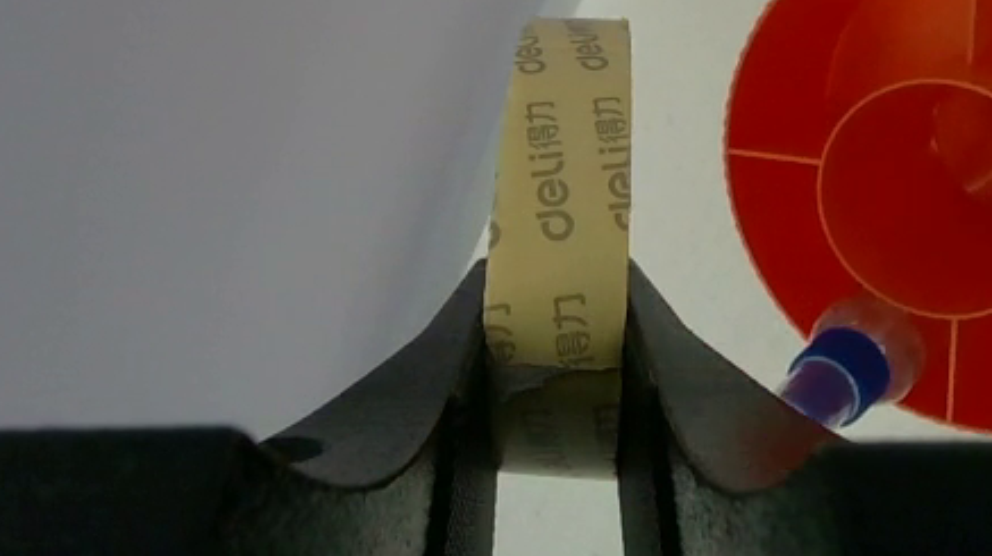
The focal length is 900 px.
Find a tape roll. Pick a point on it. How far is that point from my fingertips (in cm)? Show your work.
Where the fingertips would meet: pixel (558, 264), depth ≈ 14.9 cm
Tape roll: pixel (557, 280), depth ≈ 11.4 cm
Ahead = object depth − fingertip depth = 11.4 − 14.9 = -3.5 cm
Right of the fingertips ≈ 0.0 cm
Down from the fingertips ≈ -0.2 cm
Straight-line distance = √(ahead² + right² + down²) = √((-3.5)² + 0.0² + (-0.2)²) = 3.5 cm
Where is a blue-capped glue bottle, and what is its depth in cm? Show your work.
Pixel: (859, 364)
Opposite edges: (812, 338), (904, 394)
Span in the image = √((904 − 812)² + (394 − 338)²) = 108 px
True span ≈ 2.9 cm
Distance from the camera = focal length × true span / span in the image = 900 × 2.9 / 108 = 24.2 cm
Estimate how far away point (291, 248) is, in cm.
44.8
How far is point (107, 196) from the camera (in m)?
0.342
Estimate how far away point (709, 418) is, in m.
0.084
